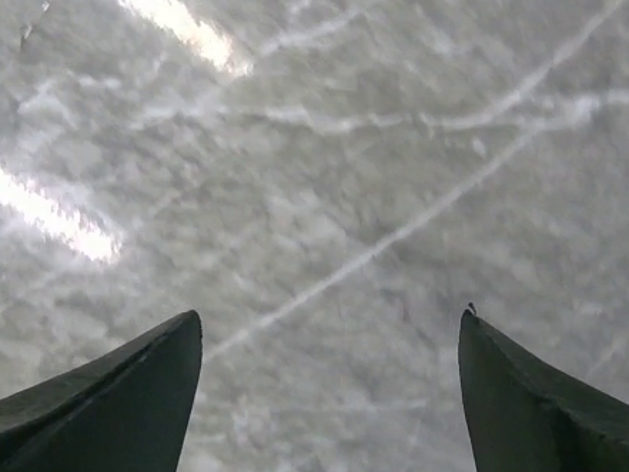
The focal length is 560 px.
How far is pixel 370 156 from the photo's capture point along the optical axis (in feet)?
0.887

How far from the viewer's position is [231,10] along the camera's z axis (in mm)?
258

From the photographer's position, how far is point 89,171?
26.6 centimetres

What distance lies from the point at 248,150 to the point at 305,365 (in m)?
0.110

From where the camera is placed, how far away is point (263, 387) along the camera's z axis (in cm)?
28.4

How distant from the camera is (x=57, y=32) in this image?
25.7 centimetres

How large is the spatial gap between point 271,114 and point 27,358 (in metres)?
0.167

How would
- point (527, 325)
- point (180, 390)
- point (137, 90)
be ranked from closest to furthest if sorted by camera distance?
point (180, 390), point (137, 90), point (527, 325)

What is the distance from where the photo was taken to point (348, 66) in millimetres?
264

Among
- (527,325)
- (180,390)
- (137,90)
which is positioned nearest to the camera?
(180,390)

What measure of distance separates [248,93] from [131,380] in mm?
185

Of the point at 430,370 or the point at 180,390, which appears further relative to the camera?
the point at 430,370

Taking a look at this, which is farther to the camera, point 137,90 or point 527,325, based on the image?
point 527,325

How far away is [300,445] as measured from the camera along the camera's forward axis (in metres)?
0.290

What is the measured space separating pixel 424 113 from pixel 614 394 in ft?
0.607

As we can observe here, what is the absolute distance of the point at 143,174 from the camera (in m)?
0.267

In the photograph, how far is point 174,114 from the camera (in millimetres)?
264

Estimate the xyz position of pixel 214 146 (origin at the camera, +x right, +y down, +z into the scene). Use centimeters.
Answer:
(-4.6, -4.2, 26.7)

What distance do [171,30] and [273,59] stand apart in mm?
46

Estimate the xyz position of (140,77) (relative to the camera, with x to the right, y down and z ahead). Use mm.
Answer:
(-78, -71, 261)

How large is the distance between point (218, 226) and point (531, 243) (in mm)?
156

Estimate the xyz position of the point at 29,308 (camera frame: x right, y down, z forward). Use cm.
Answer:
(-13.6, 3.5, 27.4)

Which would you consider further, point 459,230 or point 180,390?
point 459,230
